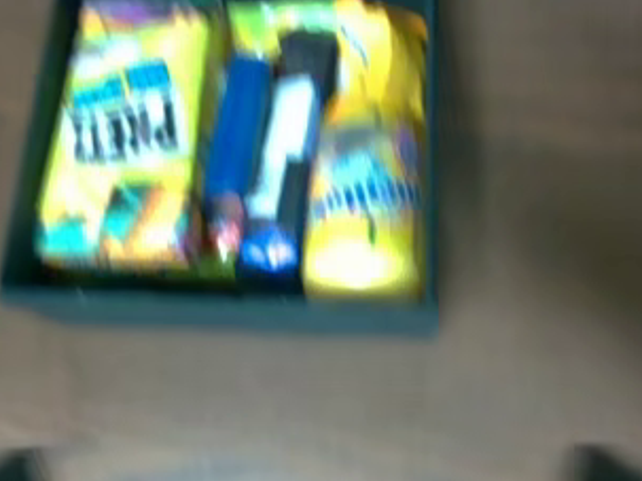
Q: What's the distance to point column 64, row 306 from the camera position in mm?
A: 317
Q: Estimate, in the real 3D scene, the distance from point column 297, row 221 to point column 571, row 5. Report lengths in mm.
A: 210
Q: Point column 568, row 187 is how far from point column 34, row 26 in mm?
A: 346
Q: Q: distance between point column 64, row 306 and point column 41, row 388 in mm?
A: 81
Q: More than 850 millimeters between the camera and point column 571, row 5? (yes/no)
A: no
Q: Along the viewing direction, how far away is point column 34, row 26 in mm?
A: 444
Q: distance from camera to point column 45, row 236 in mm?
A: 329
